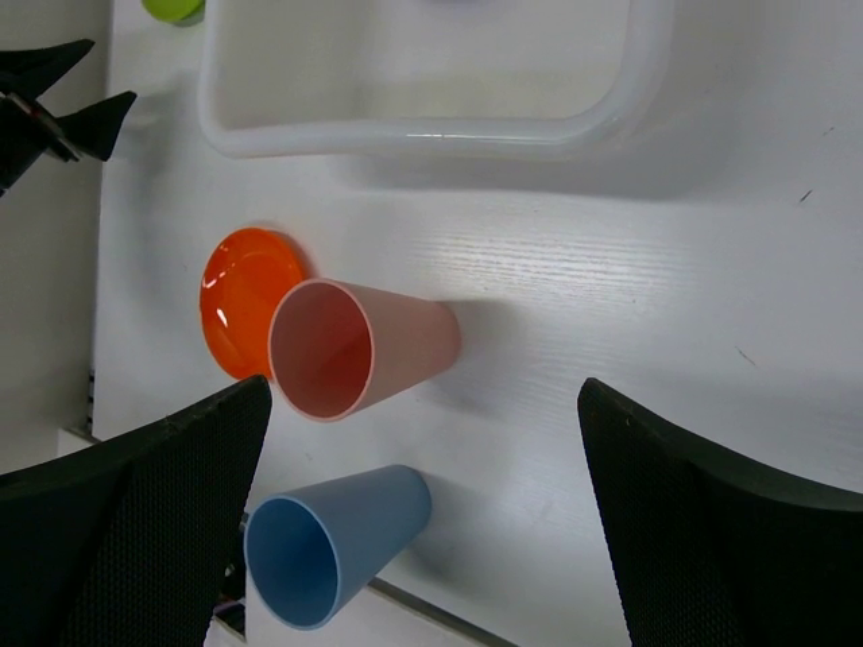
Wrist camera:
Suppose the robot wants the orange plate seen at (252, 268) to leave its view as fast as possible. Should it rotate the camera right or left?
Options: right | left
right
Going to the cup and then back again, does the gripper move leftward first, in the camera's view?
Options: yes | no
yes
